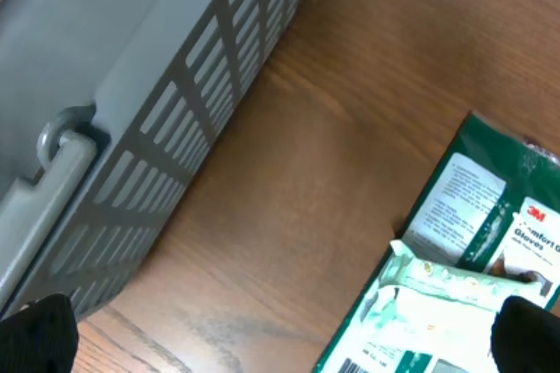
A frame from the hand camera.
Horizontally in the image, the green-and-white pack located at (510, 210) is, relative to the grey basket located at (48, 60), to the right.
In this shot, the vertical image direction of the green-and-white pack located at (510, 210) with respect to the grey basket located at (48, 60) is down.
